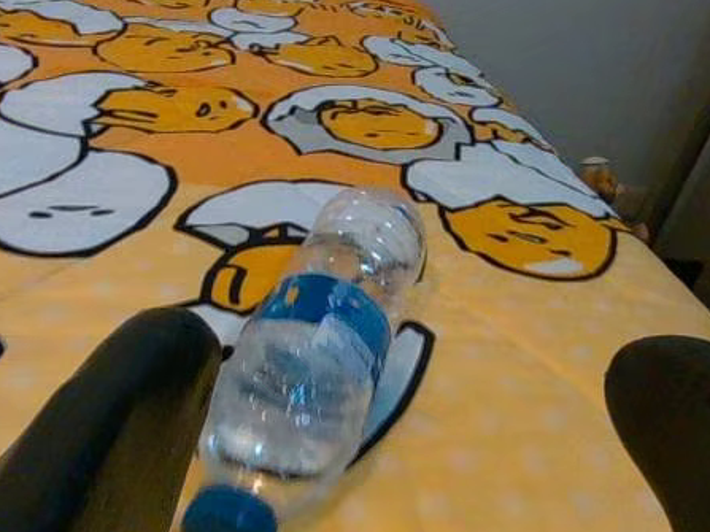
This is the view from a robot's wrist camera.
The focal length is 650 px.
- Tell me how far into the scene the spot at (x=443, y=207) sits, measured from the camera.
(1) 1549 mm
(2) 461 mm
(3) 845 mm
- (2) 461 mm
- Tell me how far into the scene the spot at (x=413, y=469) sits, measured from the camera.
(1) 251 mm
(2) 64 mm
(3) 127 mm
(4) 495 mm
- (1) 251 mm
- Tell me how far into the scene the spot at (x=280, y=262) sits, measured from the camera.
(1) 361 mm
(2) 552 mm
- (1) 361 mm
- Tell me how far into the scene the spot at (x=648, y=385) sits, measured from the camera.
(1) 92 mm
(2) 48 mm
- (1) 92 mm
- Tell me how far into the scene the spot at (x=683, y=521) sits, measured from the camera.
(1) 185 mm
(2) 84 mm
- (2) 84 mm
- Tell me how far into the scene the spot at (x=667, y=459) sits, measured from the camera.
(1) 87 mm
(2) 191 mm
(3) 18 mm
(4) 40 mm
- (1) 87 mm
